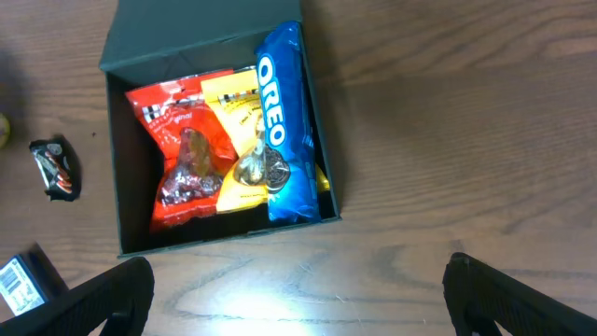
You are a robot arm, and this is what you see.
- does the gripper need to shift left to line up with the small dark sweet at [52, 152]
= yep
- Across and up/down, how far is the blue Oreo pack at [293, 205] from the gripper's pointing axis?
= left by 3 mm, then down by 59 mm
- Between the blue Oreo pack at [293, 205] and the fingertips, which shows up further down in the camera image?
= the fingertips
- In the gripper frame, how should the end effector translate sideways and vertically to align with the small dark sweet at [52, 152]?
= left by 287 mm, then down by 60 mm
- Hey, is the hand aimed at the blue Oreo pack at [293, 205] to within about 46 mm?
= nope
